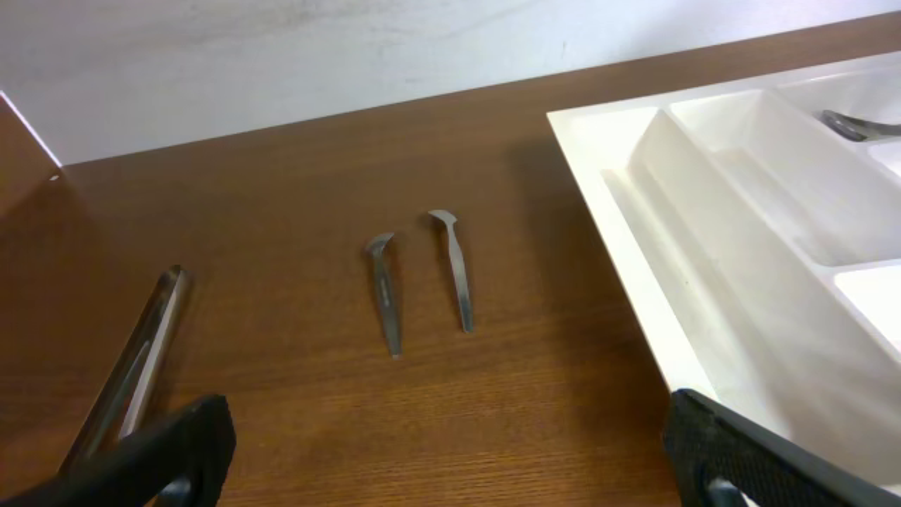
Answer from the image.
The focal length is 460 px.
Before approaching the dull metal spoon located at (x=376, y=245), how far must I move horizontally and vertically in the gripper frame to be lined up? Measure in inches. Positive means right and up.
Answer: [-2.4, -3.4]
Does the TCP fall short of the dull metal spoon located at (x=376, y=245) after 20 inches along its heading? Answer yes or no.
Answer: No.
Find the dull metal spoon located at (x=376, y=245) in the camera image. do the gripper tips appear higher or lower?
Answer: Lower.
